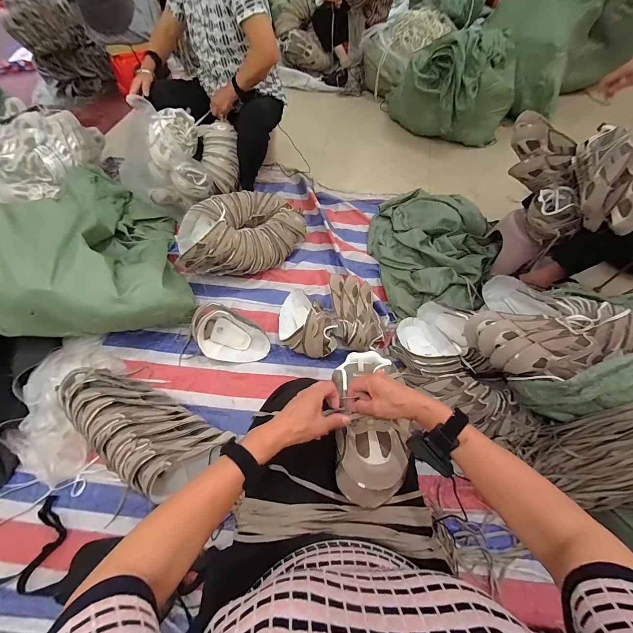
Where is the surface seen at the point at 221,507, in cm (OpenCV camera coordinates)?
(-11.0, 22.1, 33.6)

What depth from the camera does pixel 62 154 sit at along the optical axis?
118.2cm

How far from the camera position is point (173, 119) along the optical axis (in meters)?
1.047

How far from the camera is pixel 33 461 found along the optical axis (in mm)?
808

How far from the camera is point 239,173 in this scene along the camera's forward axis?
1.222 meters

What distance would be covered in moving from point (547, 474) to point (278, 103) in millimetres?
1461

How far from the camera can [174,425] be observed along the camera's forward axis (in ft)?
2.529

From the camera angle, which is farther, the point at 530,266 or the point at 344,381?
the point at 530,266

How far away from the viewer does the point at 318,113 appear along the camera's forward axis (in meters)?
1.793

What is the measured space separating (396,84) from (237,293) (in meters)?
1.599

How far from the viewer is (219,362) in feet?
3.230

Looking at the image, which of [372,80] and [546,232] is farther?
[372,80]

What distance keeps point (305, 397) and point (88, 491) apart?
2.457 ft

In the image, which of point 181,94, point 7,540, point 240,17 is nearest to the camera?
point 7,540

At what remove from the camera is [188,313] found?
0.980 metres

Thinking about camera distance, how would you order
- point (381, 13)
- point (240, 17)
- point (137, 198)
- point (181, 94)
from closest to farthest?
1. point (240, 17)
2. point (181, 94)
3. point (137, 198)
4. point (381, 13)

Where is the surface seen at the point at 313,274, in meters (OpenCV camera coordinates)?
(-0.011, -0.173, 1.200)

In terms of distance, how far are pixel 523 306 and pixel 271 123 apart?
109.6cm

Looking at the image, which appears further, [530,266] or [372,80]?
[372,80]

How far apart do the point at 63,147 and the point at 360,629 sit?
1704mm

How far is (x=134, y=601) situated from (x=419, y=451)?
0.367 metres

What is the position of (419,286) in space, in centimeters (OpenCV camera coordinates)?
(36.9, -10.8, 104.0)

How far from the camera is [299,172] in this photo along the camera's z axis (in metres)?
1.467
